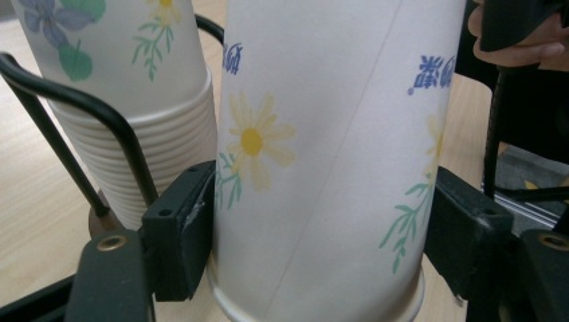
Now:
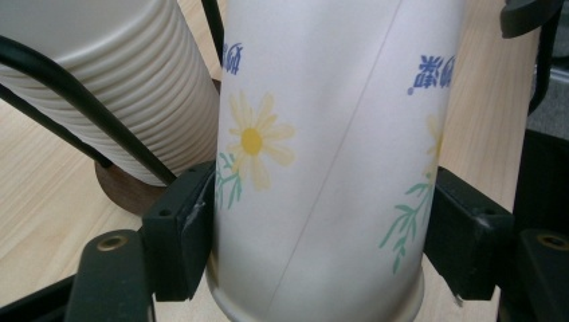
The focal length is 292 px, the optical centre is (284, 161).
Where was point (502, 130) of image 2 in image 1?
hidden
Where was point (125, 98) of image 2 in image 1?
[157, 156]
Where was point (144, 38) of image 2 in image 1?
[188, 115]
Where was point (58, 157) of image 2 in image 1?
[54, 200]
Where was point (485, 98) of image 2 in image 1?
hidden
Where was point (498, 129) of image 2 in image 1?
hidden
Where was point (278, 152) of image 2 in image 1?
moved
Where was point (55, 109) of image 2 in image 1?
[97, 154]
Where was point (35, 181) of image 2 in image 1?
[23, 219]
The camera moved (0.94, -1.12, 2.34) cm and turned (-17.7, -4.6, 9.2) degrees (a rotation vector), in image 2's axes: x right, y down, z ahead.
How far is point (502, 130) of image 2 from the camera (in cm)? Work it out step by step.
Match in image 1: hidden, so can't triangulate
Depth by eye ≈ 20.2 cm
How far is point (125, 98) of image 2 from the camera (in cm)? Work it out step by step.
Match in image 1: (157, 156)
Lens distortion: small
Without the rotation = (157, 156) rotated by (17.7, 4.6, -9.2) degrees = (173, 84)
Disparity in x = 173 - 125 = 48 px
Pixels from centre = 173 - 284 = -111 px
Depth = (focal length * move right - pixels from centre * move ahead) / disparity = (292 * 0.94 - (-111) * 2.34) / 48 = (274.48 - (-259.74)) / 48 = 534.22 / 48 = 11.1 cm
